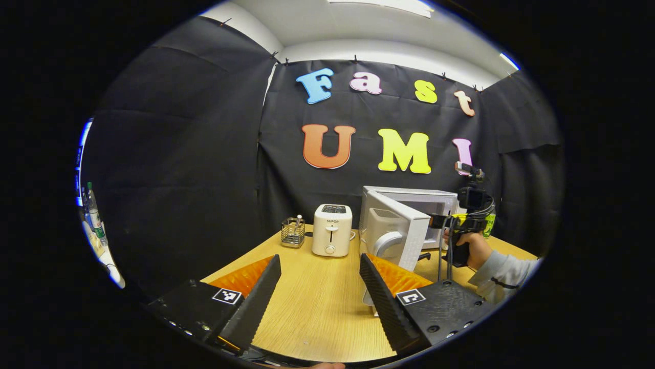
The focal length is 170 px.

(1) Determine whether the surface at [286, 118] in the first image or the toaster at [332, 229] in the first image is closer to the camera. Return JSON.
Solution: {"answer": "toaster at [332, 229] in the first image"}
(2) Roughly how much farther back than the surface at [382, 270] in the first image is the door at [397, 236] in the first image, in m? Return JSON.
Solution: {"answer_m": 0.101}
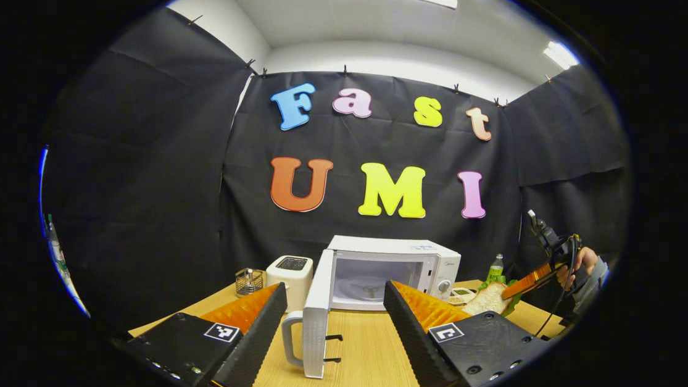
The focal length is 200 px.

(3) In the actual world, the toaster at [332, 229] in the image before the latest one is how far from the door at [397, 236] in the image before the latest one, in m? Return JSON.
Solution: {"answer_m": 0.273}
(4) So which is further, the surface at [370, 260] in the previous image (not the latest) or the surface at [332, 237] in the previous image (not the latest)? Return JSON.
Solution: {"answer": "surface at [332, 237] in the previous image (not the latest)"}
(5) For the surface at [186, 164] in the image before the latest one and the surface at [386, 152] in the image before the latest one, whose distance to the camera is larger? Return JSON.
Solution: {"answer": "surface at [386, 152] in the image before the latest one"}
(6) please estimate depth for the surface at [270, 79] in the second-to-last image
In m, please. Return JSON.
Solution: {"answer_m": 0.884}
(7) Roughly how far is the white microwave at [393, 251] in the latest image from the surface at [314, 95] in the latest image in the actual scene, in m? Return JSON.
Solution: {"answer_m": 1.036}
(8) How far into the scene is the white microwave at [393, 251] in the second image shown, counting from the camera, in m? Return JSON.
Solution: {"answer_m": 0.520}
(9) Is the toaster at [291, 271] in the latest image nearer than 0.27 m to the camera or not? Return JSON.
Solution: {"answer": false}
